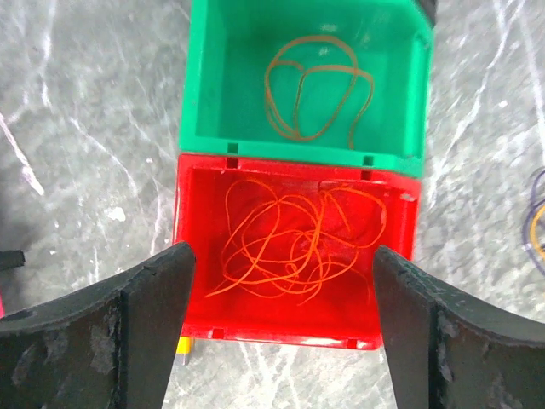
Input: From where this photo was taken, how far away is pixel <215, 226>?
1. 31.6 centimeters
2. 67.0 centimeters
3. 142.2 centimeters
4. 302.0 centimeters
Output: 1
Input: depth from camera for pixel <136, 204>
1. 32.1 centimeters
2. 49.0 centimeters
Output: 1
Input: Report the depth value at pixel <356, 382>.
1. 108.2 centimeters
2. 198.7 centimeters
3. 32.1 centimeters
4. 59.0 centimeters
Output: 3
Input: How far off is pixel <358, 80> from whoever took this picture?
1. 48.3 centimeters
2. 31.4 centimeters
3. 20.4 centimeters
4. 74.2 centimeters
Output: 2
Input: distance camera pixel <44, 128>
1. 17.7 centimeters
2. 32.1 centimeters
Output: 2
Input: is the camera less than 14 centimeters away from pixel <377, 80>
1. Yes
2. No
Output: 2
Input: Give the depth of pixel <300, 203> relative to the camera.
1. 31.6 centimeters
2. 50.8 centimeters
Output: 1
